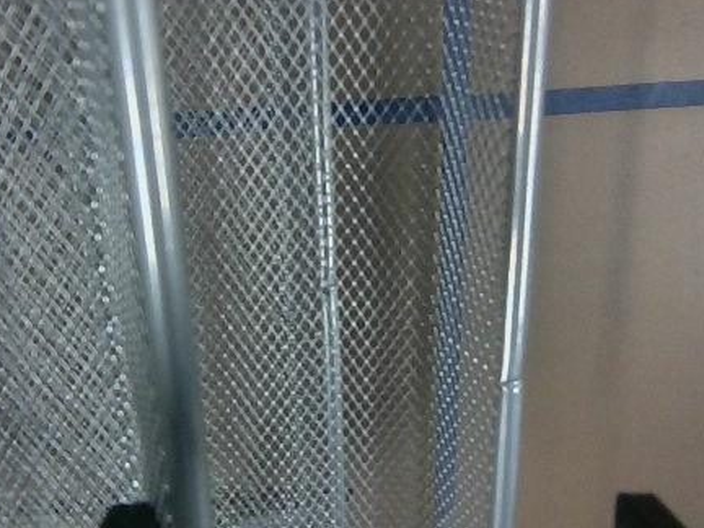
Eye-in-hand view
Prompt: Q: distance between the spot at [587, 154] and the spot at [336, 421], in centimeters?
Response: 15 cm.

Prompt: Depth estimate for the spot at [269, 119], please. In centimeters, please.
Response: 27 cm.

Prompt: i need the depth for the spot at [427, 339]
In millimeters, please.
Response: 322 mm.

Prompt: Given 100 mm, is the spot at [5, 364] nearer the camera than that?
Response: Nope.

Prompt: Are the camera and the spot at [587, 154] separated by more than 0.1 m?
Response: Yep.

